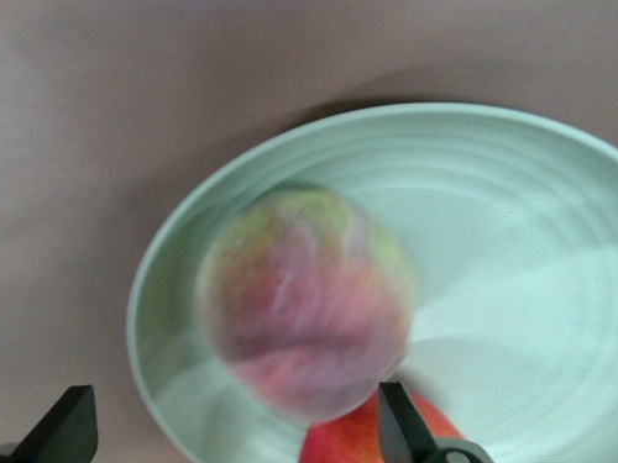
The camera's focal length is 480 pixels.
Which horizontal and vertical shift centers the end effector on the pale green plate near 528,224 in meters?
right: 0.109, up: 0.056
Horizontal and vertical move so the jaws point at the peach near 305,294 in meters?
right: 0.023, up: 0.037
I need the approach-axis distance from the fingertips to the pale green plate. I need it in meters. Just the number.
0.021
